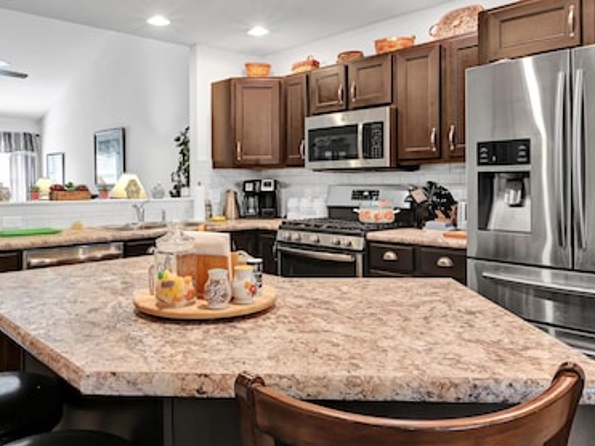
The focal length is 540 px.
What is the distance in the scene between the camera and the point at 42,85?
8153 mm

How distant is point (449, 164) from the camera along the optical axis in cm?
380

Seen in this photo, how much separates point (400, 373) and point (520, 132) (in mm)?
1888

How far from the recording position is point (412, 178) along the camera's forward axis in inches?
159

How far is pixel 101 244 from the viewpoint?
3543 millimetres

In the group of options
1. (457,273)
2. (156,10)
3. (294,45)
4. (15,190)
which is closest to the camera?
(457,273)

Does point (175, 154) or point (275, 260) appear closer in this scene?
point (275, 260)

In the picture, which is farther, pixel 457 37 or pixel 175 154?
pixel 175 154

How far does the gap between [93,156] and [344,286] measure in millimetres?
6800

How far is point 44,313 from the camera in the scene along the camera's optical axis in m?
1.39

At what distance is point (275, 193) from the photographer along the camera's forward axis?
494cm

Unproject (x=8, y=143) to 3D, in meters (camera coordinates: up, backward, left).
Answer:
(1.46, -9.46, 5.34)

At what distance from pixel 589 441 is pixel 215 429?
6.41 feet

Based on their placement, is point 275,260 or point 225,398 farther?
point 275,260

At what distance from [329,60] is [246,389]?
4.23m

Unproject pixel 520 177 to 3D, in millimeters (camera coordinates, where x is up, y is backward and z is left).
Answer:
(225, -2667, -1046)

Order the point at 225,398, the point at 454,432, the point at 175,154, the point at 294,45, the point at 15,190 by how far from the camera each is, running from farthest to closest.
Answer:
the point at 15,190 > the point at 175,154 > the point at 294,45 > the point at 225,398 > the point at 454,432

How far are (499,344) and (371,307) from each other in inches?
15.9

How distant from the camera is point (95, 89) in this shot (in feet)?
24.9

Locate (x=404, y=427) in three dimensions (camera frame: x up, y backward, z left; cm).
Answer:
(-23, -64, -12)

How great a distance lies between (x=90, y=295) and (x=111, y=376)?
2.36ft

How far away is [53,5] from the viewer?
3.43 metres

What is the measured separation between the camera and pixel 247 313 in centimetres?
138
